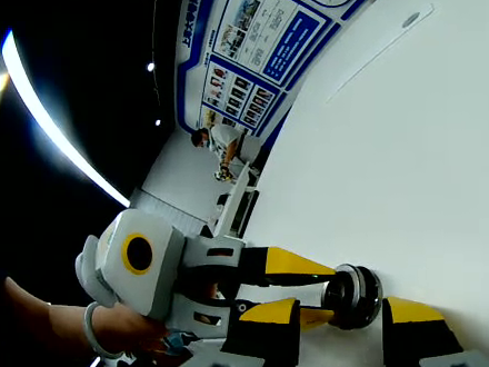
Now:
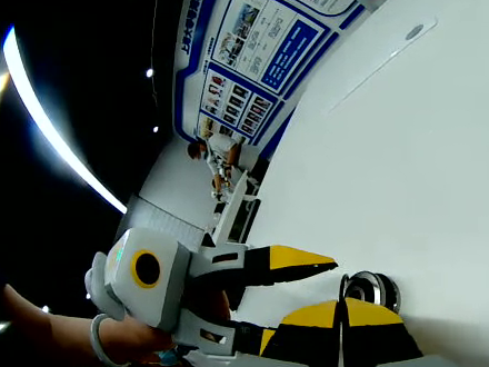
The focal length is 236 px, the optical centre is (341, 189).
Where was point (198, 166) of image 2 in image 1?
[201, 156]
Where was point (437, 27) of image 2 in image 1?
[433, 14]
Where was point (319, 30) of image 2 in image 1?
[320, 21]
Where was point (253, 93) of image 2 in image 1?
[255, 85]
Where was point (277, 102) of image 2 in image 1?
[279, 94]
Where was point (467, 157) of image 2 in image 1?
[460, 146]
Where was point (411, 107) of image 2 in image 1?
[405, 95]
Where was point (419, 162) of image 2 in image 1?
[411, 152]
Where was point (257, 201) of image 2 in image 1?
[255, 193]
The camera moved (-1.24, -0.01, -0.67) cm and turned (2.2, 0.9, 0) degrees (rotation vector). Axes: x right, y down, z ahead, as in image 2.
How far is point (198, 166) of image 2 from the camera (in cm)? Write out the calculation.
Same point in image 1: (201, 156)
Lens distortion: too large to triangulate
Depth by eye ≈ 402.6 cm
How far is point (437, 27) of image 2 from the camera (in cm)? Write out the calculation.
Same point in image 1: (433, 14)
Lens distortion: too large to triangulate
Depth by eye ≈ 26.1 cm
